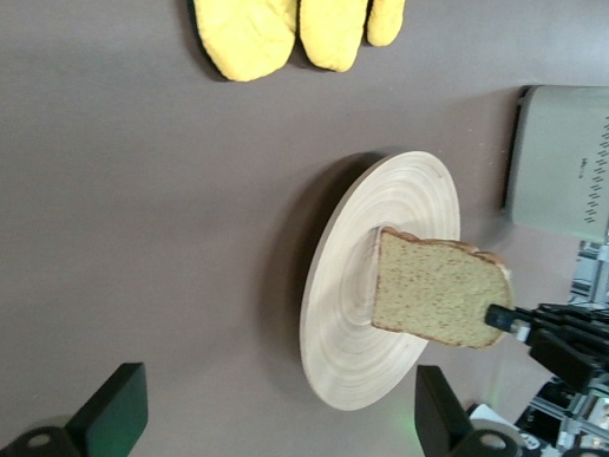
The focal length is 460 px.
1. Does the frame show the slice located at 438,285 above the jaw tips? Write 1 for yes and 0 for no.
1
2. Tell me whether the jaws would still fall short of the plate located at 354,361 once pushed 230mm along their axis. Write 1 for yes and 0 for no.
1
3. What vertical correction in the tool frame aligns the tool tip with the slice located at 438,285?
down: 37mm
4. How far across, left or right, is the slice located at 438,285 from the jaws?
right: 148mm
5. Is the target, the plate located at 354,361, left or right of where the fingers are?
right
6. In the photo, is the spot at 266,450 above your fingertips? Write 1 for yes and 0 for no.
0
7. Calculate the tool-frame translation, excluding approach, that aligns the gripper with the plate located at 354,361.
right: 62mm, down: 134mm
